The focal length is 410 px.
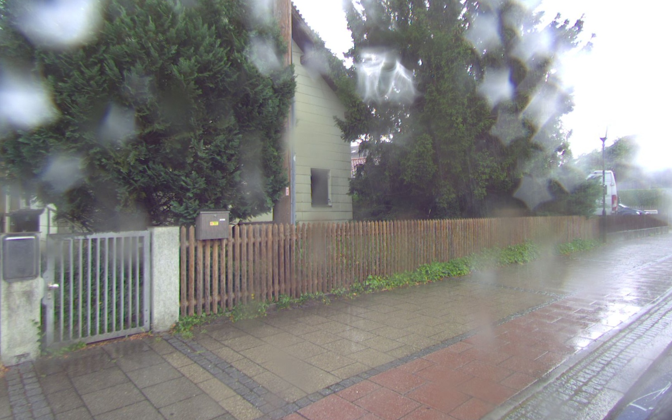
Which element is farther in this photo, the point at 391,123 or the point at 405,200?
the point at 405,200

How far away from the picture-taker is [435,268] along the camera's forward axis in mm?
7778

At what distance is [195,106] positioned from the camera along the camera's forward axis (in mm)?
4368

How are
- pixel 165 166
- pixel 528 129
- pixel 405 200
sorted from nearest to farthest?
1. pixel 165 166
2. pixel 528 129
3. pixel 405 200

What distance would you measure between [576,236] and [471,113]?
6.54 metres

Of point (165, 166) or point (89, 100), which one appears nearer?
point (89, 100)

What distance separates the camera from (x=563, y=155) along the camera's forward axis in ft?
44.7

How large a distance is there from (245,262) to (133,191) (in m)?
2.03

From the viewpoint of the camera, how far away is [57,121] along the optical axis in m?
3.94

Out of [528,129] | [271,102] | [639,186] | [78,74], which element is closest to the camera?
[78,74]

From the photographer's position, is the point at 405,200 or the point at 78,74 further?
the point at 405,200

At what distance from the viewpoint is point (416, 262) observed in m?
7.55

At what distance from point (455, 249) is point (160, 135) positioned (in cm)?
620

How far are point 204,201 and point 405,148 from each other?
213 inches

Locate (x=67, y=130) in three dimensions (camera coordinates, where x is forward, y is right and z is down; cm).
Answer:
(390, -265, -75)

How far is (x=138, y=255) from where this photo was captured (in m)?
4.10

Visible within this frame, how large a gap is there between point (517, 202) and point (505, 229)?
3.27 metres

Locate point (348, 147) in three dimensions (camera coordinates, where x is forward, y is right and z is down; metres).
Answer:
(13.72, 0.41, -2.00)

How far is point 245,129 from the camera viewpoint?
16.8ft

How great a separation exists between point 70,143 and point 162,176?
94 centimetres

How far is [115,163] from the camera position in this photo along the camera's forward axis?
4.08m

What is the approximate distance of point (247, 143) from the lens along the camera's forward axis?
16.8 feet

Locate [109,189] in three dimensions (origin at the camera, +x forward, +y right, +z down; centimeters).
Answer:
(451, -257, -22)
